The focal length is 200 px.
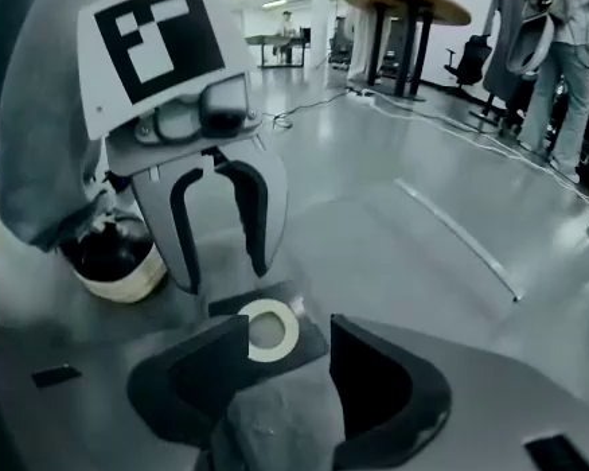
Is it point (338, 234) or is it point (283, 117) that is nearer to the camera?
point (338, 234)

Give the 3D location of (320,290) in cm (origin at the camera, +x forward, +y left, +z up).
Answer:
(22.4, -2.9, -6.1)

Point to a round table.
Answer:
[405,7]

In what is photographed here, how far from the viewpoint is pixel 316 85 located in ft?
4.009

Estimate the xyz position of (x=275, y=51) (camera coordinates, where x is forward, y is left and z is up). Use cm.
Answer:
(261.5, 30.3, 306.7)

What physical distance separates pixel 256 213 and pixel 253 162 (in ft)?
0.129

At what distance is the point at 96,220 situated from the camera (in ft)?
0.594

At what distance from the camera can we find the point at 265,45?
8.321 ft

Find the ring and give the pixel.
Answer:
(270,329)

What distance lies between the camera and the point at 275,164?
0.148 m

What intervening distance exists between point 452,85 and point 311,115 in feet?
11.480

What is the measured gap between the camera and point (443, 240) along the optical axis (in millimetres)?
275

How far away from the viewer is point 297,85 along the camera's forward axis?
1195 millimetres

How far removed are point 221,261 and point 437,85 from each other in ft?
13.221

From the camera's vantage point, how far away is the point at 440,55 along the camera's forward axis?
2.119 metres

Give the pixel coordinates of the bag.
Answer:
(276, 438)

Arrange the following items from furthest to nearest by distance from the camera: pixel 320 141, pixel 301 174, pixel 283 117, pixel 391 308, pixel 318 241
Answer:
pixel 283 117, pixel 320 141, pixel 301 174, pixel 318 241, pixel 391 308

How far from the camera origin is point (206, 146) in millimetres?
127

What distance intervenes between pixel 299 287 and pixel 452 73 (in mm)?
3922
